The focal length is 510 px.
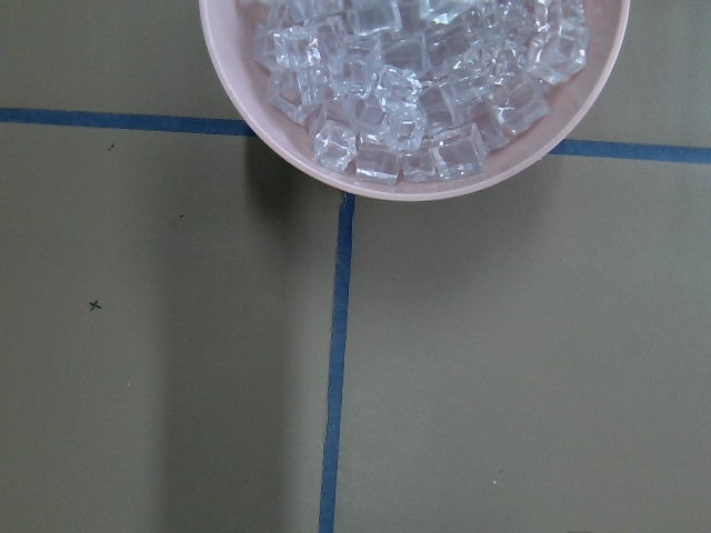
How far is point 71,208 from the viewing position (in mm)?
348

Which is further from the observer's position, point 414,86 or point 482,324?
point 482,324

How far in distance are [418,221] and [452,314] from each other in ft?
0.219

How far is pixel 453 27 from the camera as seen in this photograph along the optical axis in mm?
278

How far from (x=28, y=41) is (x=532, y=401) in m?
0.417

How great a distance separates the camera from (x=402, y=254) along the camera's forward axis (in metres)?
0.344

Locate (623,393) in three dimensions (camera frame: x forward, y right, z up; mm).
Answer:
(345, 179, -87)

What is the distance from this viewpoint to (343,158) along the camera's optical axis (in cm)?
28.1

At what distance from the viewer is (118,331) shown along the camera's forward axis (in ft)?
1.153

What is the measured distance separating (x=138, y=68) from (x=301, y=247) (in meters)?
0.161

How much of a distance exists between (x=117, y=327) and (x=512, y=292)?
269 millimetres

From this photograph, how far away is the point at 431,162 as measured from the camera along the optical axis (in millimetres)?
286

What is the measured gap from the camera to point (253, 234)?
13.61 inches

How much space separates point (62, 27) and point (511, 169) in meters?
0.309

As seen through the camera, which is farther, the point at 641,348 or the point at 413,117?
the point at 641,348

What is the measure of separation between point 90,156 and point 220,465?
22.9 cm

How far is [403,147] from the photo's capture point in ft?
0.929

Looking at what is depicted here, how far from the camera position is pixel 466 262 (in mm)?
343

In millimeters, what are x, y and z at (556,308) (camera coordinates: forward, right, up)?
(343, 133, -29)

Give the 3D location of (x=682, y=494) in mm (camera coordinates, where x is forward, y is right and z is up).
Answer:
(347, 221, -156)

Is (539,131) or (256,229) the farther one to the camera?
(256,229)
